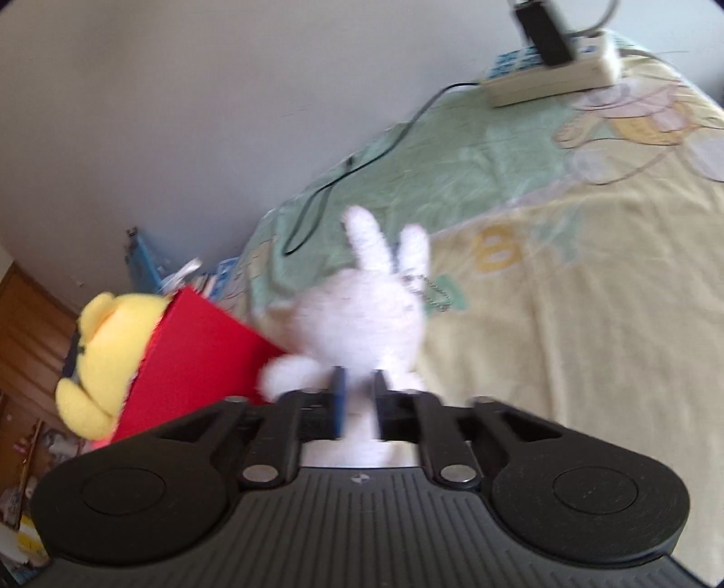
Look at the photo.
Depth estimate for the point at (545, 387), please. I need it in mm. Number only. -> 143
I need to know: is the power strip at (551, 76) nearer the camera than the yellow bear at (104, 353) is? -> Nope.
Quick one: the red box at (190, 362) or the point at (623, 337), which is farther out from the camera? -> red box at (190, 362)
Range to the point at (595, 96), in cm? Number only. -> 21.7
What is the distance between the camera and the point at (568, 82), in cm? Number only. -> 23.4
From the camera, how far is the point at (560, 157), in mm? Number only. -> 216
